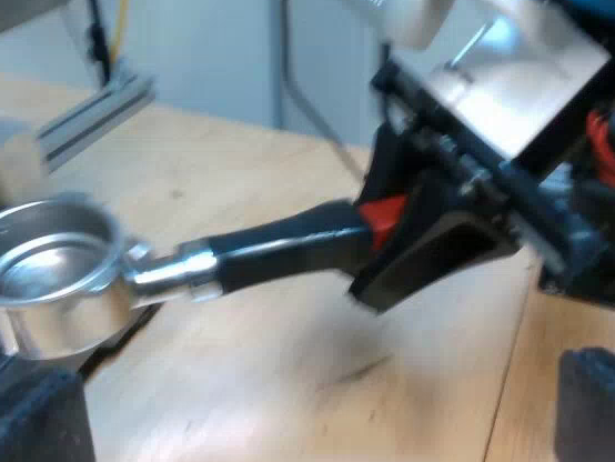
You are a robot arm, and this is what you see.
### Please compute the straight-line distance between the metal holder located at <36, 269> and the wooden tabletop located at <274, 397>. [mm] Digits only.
216

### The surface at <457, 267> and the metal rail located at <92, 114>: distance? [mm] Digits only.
548

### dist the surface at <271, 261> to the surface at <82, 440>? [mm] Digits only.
163

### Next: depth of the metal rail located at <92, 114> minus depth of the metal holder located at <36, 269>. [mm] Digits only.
461

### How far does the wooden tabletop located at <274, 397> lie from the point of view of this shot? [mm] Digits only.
441

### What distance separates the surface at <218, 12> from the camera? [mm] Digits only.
1316

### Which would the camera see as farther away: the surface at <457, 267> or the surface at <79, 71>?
surface at <79, 71>

